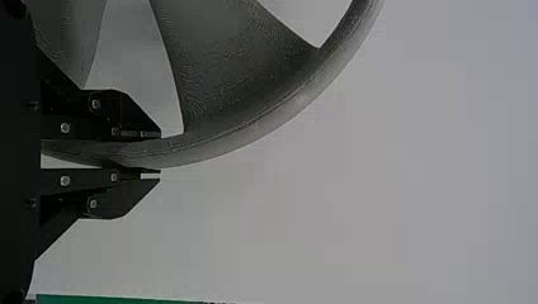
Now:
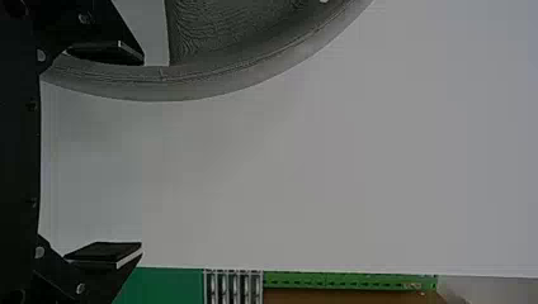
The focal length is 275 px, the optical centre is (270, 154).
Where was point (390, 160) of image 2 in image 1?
[363, 209]
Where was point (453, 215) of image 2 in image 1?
[423, 259]
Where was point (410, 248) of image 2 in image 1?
[386, 289]
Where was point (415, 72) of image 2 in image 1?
[382, 135]
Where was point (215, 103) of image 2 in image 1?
[215, 160]
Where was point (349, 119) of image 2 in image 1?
[327, 174]
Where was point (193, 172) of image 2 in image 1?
[195, 218]
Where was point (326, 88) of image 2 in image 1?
[307, 148]
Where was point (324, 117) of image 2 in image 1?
[306, 172]
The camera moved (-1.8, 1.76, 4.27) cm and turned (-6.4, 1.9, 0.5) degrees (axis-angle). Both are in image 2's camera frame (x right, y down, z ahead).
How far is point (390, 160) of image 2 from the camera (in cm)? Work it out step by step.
Match in image 1: (363, 209)
Lens distortion: small
Corrected for the turn = (363, 209) rotated by (6.4, -1.9, -0.5) degrees = (352, 176)
Parallax in x = 352 - 390 = -38 px
Pixels from centre = 352 - 270 = 82 px
Depth = (focal length · move right - pixels from centre · move ahead) / parallax = (275 · (-1.8) - 82 · 4.27) / (-38) = (-495 - 350.14) / (-38) = -845.14 / (-38) = 22.2 cm
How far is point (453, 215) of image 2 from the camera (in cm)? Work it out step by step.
Match in image 1: (423, 259)
Lens distortion: small
Corrected for the turn = (423, 259) rotated by (6.4, -1.9, -0.5) degrees = (407, 222)
Parallax in x = 407 - 453 = -46 px
Pixels from centre = 407 - 270 = 137 px
Depth = (focal length · move right - pixels from centre · move ahead) / parallax = (275 · (-1.8) - 137 · 4.27) / (-46) = (-495 - 584.99) / (-46) = -1079.99 / (-46) = 23.5 cm
